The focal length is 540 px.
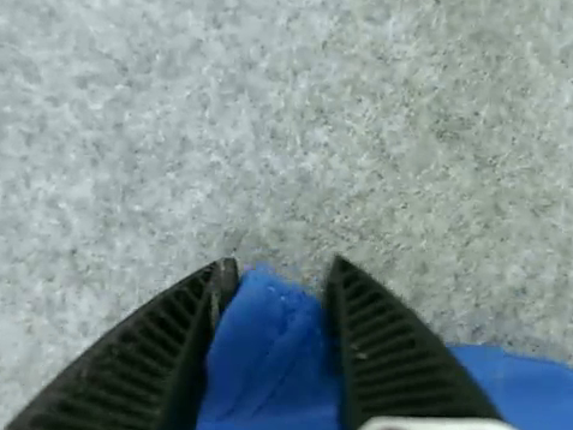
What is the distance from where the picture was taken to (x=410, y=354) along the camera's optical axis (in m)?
0.098

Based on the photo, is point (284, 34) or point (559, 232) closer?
point (284, 34)

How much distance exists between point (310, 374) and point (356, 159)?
0.051 metres

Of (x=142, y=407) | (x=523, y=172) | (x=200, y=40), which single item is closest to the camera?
(x=142, y=407)

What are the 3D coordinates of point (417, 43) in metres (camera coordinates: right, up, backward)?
(0.031, 0.041, -0.130)

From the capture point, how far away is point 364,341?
10.2 centimetres

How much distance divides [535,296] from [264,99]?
0.090 meters

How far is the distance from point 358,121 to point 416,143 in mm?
16

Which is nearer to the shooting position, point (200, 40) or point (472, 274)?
point (200, 40)

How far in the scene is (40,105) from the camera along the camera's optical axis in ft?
0.377

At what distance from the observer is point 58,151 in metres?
0.118

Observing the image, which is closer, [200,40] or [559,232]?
[200,40]

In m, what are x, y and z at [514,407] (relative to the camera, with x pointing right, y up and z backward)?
(0.056, -0.047, -0.141)

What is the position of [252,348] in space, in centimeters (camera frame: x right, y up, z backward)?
(-0.7, -3.0, -12.2)

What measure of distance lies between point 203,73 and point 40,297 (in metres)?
0.065

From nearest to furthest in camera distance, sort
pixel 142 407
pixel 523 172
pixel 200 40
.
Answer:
pixel 142 407 → pixel 200 40 → pixel 523 172

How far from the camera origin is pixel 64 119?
11.7 cm

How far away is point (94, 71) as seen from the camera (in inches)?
4.56

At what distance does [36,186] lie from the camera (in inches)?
4.66

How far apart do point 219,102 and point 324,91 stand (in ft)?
0.083

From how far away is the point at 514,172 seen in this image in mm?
144

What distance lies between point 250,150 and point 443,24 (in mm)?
55

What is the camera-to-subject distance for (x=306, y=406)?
0.429 ft
